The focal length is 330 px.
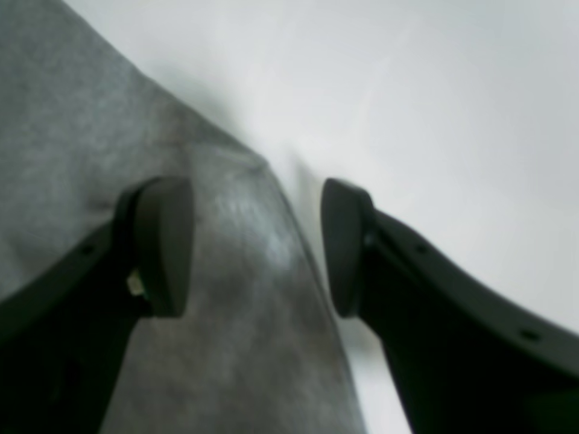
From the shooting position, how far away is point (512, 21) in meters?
0.175

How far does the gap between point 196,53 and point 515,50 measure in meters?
0.161

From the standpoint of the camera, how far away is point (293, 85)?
173 millimetres

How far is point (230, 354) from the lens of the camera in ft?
0.460

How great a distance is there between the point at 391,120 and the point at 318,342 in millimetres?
109

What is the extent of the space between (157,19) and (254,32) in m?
0.060

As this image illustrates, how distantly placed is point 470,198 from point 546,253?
0.036 m

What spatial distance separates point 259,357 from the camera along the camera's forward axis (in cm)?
14.0

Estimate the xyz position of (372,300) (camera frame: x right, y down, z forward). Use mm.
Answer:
(21, 22, 89)

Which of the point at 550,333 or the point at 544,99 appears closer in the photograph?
the point at 550,333

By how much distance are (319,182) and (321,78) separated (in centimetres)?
5.7

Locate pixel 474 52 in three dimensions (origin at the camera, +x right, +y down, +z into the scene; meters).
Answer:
(0.090, -0.081, 0.172)

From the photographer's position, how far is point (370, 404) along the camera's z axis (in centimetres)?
13.6

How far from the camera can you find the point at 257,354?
140 millimetres

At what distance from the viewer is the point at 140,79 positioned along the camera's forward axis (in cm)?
17.7

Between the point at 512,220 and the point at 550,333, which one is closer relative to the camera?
the point at 550,333

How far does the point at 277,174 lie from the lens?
0.162m

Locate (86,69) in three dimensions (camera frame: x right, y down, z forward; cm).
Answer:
(-11.8, -8.6, 18.0)

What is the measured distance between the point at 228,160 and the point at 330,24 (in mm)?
93

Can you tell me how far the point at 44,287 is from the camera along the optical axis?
61 millimetres
